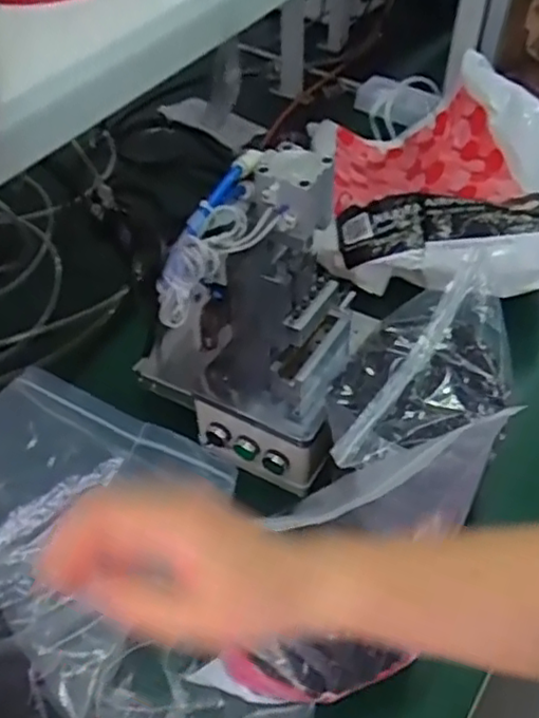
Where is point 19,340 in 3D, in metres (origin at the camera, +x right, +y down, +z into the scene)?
(-0.340, -0.022, 0.946)

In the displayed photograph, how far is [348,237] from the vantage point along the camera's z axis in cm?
92.9

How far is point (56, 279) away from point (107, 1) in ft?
1.627

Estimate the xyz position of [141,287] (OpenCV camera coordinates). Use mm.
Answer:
(-138, -75, 751)

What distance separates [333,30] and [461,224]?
755 mm

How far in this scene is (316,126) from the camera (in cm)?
122.7

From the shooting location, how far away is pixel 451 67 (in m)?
1.164

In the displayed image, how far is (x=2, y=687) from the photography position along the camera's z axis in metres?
0.566

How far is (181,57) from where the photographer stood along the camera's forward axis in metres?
0.595

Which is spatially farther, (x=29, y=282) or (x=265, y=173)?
(x=29, y=282)

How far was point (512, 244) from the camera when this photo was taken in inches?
34.45

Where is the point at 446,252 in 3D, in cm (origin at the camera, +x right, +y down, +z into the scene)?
(23.4, -13.7, 90.2)

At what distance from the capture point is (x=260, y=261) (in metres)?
0.690

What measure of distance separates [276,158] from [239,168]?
33 mm

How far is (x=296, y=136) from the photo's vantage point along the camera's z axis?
1.243m

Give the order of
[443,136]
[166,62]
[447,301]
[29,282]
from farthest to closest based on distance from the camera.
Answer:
[443,136], [29,282], [447,301], [166,62]

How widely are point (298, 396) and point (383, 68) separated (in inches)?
34.70

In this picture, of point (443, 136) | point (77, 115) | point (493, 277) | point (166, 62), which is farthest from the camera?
point (443, 136)

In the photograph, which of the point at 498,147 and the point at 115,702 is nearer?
the point at 115,702

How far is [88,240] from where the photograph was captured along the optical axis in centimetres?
107.5

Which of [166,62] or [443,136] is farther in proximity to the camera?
[443,136]

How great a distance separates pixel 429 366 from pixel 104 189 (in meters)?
0.652

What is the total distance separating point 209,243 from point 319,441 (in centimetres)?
25.7
